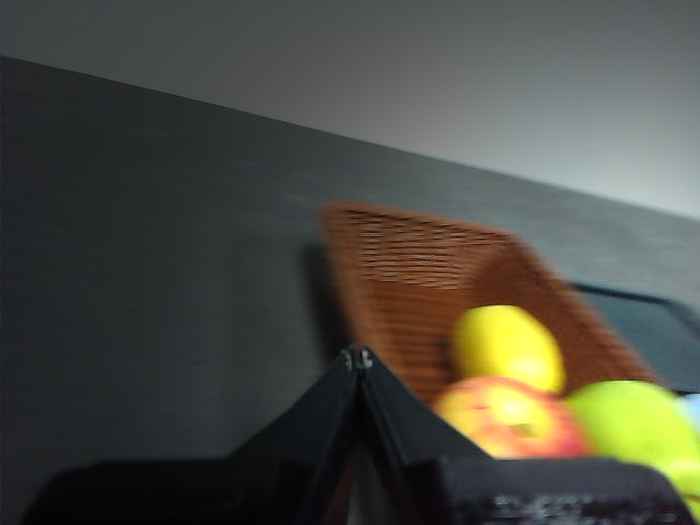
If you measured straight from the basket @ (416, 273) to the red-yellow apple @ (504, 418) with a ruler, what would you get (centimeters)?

21.6 centimetres

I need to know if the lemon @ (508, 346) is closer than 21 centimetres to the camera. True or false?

false

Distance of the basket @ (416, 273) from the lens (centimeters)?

42.5 centimetres

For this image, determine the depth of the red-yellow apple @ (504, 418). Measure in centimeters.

21.7 centimetres

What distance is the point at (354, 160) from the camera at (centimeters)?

69.6 centimetres

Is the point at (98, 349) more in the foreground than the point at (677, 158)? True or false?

true

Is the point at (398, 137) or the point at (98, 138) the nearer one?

the point at (98, 138)

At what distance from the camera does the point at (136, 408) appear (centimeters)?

25.3 centimetres

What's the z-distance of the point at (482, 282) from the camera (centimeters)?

43.3 centimetres

